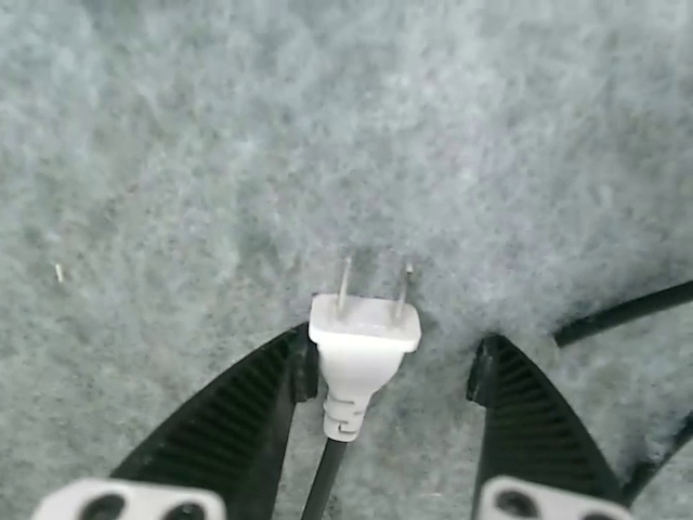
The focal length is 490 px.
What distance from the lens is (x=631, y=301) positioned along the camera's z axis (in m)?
0.113

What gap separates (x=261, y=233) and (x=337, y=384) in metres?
0.039

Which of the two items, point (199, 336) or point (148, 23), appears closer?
point (148, 23)

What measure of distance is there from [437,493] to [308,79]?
119 millimetres

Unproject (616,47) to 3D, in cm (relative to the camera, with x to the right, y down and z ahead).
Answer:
(4.8, -3.9, 9.0)

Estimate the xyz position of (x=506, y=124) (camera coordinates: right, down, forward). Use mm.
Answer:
(29, -27, 96)

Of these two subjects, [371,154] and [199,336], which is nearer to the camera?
[371,154]

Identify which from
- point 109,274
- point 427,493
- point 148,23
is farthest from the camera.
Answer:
point 427,493

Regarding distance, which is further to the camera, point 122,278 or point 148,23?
point 122,278

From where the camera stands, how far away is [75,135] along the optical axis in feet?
0.318

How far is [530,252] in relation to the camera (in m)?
0.109

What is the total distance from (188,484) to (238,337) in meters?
0.044

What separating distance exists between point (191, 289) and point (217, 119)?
4.0 cm

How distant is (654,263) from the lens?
110 mm

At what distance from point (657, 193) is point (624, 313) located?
0.092 ft

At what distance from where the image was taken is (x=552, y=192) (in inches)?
4.02

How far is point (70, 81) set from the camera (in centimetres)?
9.2

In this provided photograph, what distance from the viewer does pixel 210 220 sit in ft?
0.344

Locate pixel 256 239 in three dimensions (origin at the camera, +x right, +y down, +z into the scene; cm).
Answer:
(-2.2, -0.4, 10.7)

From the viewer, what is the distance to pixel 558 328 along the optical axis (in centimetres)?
11.8

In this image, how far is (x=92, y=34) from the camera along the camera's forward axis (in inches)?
3.49

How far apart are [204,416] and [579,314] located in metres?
0.086

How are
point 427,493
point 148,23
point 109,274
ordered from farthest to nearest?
point 427,493, point 109,274, point 148,23
